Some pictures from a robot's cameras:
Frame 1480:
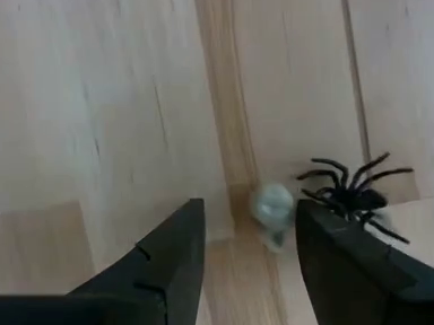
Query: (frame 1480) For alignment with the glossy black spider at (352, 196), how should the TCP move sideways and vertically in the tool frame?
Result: Right 2.9cm / up 0.4cm.
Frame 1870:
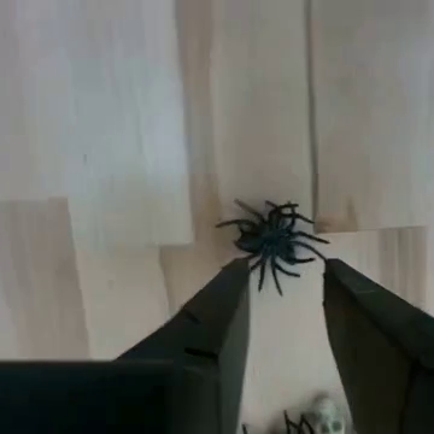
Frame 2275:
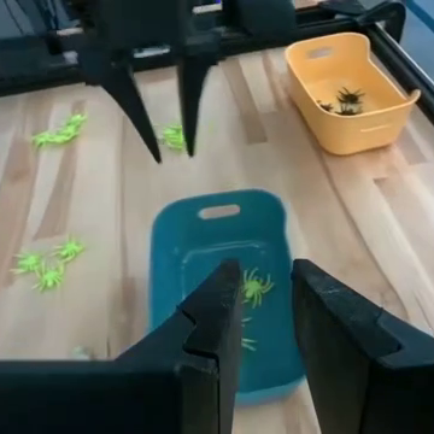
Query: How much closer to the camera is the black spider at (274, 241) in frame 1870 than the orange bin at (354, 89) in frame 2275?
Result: 33.6cm.
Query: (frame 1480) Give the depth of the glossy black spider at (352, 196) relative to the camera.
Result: Roughly 11.3cm.
